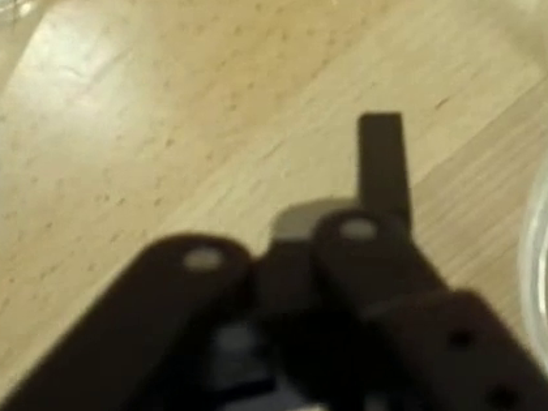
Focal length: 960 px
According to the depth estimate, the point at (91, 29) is 0.26 m from the camera.
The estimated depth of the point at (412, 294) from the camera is 0.11 m.
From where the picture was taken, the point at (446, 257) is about 0.28 m away.
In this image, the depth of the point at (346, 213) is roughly 0.13 m.
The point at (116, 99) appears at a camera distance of 0.27 m.
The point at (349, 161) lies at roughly 0.27 m from the camera.
